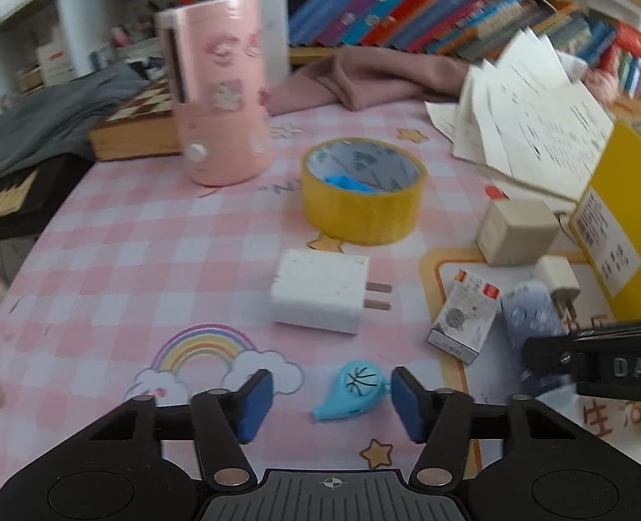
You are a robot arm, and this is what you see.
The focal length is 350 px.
The spot at pixel (349, 262) is at a depth of 19.8 cm.
The spot at pixel (466, 66) is at a depth of 40.9 cm.
The spot at pixel (115, 79) is at a depth of 38.6 cm.
The spot at pixel (488, 17) is at a depth of 44.8 cm.
The spot at pixel (170, 454) is at a depth of 14.7 cm.
The spot at pixel (460, 379) is at a depth of 17.4 cm.
